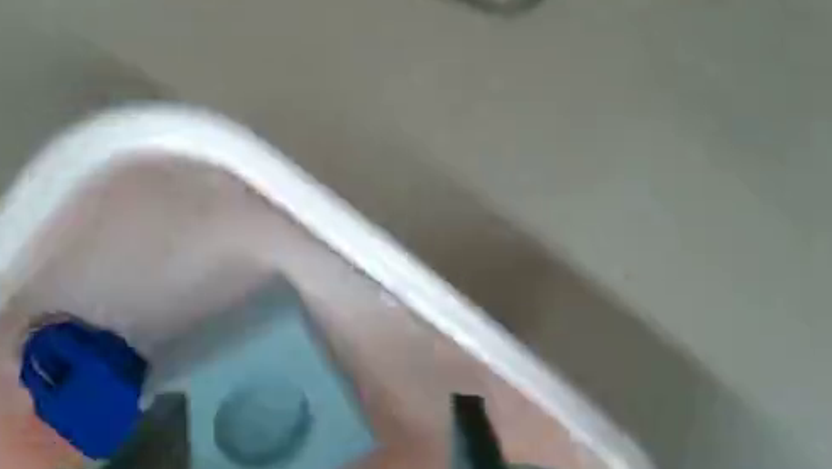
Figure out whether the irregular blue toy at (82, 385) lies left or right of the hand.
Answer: Left.
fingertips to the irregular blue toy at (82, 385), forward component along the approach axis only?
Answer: Around 178mm.
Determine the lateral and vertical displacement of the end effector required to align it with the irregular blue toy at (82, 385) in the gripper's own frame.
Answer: Left by 139mm, then down by 66mm.
